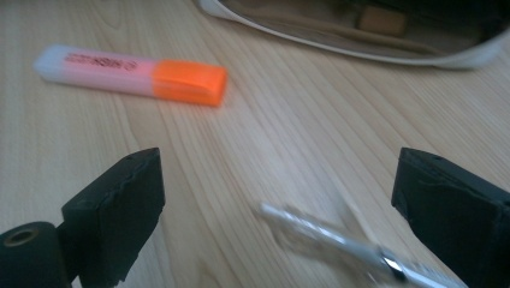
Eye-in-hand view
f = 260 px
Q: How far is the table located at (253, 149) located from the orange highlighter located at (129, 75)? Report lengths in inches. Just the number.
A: 3.3
